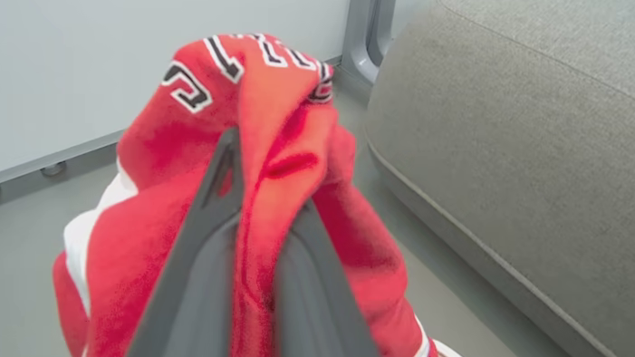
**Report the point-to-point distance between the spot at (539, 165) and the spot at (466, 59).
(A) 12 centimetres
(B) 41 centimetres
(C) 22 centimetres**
A

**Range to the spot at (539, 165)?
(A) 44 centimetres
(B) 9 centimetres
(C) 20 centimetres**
A

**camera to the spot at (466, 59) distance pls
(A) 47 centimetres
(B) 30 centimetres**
A

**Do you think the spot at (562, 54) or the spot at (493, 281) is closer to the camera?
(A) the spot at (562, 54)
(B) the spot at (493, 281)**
A

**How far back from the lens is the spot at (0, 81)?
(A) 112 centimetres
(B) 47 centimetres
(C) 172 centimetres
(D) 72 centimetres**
B

